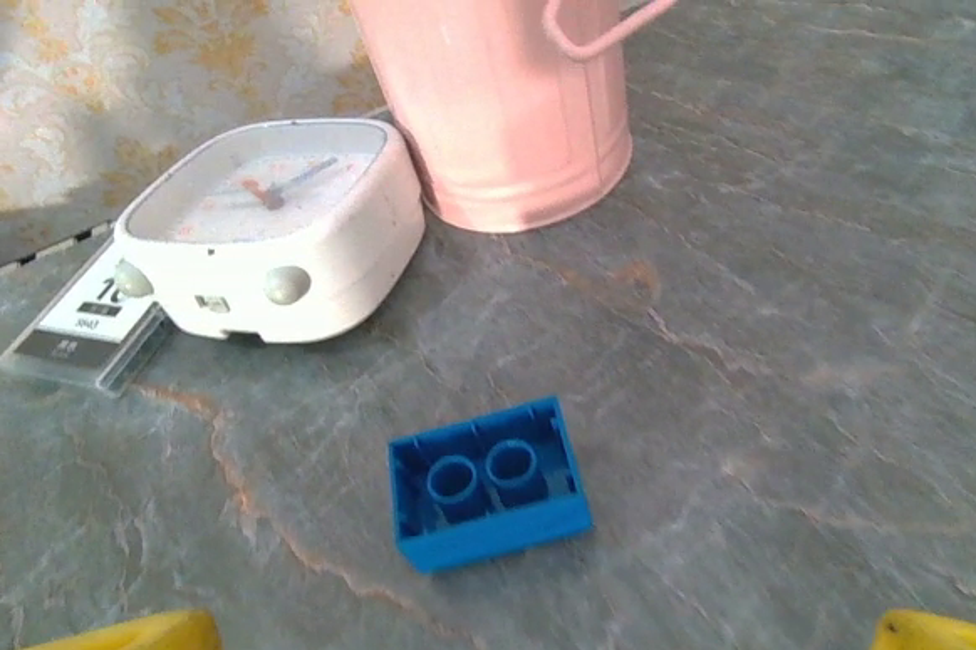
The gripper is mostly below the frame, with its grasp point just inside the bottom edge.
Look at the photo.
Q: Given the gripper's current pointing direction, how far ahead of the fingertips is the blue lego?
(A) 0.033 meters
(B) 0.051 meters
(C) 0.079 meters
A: (C) 0.079 meters
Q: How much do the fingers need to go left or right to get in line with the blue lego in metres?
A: Left by 0.015 meters.
